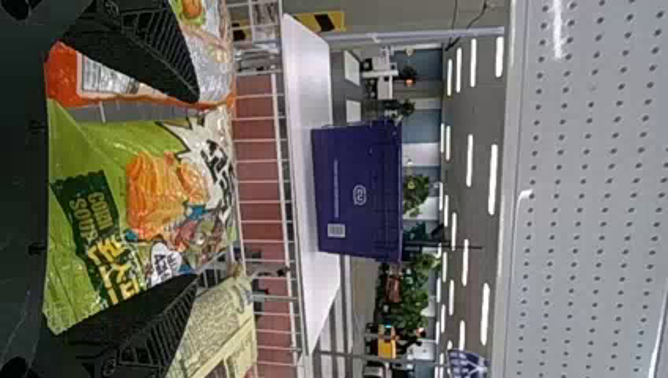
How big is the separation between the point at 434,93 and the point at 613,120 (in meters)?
11.60

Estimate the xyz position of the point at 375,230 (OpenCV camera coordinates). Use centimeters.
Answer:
(15.6, 16.2, 128.6)

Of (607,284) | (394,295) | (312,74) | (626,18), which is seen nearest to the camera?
(626,18)

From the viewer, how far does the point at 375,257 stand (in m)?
1.32

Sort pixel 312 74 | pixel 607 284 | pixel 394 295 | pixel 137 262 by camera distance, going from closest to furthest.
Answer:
pixel 137 262 < pixel 607 284 < pixel 312 74 < pixel 394 295

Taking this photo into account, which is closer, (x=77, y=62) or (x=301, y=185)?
(x=77, y=62)

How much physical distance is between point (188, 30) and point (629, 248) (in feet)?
1.64

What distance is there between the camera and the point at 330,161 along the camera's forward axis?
128.1 cm

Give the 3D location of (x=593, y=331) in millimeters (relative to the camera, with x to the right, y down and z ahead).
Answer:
(304, 169, 396)

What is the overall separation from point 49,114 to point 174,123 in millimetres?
118

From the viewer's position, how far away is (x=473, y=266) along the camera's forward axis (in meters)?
6.84

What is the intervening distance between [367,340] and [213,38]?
8.13m

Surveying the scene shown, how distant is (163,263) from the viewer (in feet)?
0.89

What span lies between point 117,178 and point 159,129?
0.244 ft

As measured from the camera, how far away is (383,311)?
27.738ft

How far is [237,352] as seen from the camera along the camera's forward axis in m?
0.37

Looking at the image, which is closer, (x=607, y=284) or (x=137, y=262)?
(x=137, y=262)

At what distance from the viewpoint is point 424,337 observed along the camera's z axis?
847.7 cm

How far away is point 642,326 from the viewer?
38.6 centimetres

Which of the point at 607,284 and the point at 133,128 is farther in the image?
the point at 607,284

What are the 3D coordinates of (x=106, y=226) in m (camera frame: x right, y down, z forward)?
(-0.149, 0.025, 0.222)

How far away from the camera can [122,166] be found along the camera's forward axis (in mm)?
235

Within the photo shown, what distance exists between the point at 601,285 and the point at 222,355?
423 millimetres
